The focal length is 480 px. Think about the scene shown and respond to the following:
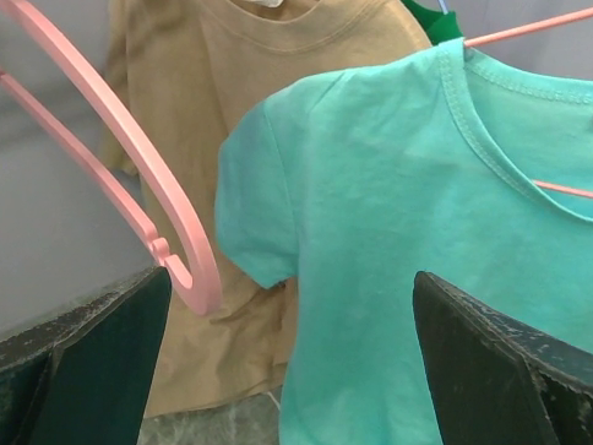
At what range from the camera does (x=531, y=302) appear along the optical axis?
0.311 m

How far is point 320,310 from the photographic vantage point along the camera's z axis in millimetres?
343

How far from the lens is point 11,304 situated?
2.193 feet

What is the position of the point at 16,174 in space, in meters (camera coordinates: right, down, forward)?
(-0.337, -0.057, 0.572)

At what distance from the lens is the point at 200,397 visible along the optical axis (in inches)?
22.91

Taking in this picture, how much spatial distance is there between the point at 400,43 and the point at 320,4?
0.212 ft

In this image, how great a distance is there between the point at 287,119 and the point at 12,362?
0.821ft

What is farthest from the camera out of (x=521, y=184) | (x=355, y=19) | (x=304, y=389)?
(x=304, y=389)

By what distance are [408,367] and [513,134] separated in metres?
0.178

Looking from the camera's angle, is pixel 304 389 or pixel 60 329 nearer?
pixel 60 329

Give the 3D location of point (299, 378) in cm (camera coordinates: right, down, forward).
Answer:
(0.2, 12.2, 37.5)

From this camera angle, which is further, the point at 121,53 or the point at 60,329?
the point at 121,53

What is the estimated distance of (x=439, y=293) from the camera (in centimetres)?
13.0

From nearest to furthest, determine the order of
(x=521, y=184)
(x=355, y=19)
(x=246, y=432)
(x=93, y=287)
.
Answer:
1. (x=521, y=184)
2. (x=355, y=19)
3. (x=246, y=432)
4. (x=93, y=287)

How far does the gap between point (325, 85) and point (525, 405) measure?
238 millimetres

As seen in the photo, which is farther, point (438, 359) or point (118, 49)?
point (118, 49)

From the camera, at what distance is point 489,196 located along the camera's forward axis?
0.290m

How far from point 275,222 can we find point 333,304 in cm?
7.4

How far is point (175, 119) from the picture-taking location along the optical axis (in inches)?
21.15

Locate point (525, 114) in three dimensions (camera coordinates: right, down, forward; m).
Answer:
(0.133, -0.063, 0.277)

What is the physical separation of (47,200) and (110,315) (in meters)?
0.584

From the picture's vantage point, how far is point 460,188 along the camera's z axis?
11.50 inches

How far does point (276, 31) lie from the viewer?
0.384 meters
